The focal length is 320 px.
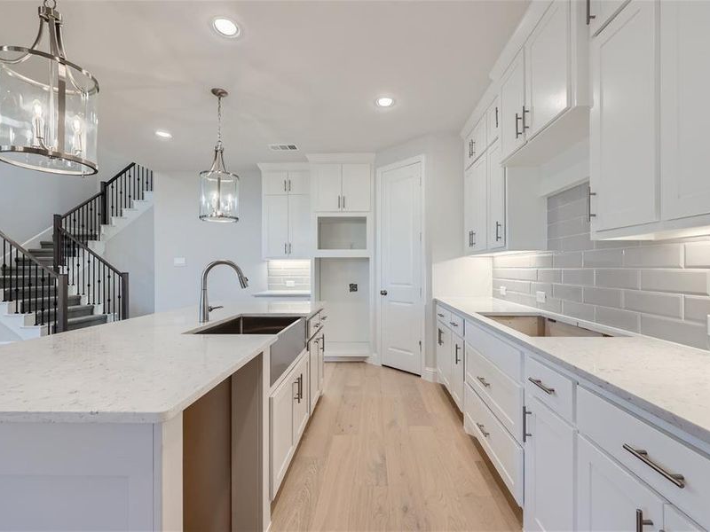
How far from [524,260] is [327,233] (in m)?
2.72

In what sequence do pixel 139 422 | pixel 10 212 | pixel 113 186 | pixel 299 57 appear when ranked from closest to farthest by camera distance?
pixel 139 422 → pixel 299 57 → pixel 10 212 → pixel 113 186

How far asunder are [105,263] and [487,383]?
5923 millimetres

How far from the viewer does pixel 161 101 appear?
3028mm

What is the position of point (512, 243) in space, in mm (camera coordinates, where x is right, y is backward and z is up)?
(1197, -2363, 172)

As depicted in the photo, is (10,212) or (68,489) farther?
(10,212)

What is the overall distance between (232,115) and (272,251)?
6.52 feet

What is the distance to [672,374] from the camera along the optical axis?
93 centimetres

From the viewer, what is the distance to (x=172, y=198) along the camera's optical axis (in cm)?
540

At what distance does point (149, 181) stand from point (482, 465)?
7.36 meters

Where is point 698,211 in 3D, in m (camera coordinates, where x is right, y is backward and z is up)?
(1.03, -0.91, 0.16)

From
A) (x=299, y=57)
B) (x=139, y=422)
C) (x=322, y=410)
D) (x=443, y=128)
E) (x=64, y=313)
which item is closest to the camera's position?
(x=139, y=422)

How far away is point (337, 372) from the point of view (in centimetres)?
391

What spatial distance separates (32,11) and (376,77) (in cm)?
220

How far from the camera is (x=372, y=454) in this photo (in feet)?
7.08

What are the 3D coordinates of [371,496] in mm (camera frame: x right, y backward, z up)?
(96, -1771, -1281)

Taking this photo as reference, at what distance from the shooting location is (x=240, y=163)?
4.89 m

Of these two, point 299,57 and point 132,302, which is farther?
point 132,302

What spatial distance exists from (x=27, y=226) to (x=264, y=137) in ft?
16.3

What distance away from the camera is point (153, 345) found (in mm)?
1346

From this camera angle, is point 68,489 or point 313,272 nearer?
point 68,489

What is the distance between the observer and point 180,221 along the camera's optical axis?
5.41 meters

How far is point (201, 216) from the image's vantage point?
275cm
